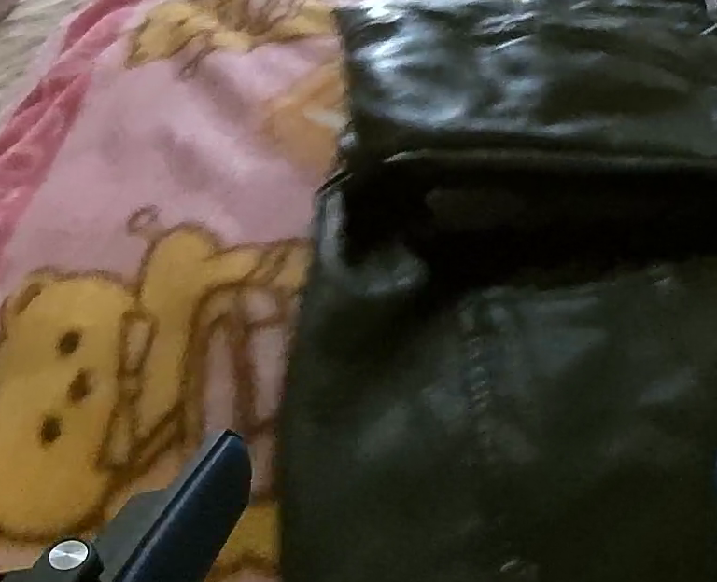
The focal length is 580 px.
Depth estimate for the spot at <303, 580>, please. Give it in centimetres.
Around 14 cm.
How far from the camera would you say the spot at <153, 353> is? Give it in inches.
The spot at <153, 353> sits about 9 in away.
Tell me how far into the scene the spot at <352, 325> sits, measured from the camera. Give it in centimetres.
Maybe 20 cm.
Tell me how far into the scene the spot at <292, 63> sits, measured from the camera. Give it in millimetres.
I'd estimate 381 mm.
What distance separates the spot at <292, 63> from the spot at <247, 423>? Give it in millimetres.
Close to 274 mm.
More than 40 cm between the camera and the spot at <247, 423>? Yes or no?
No
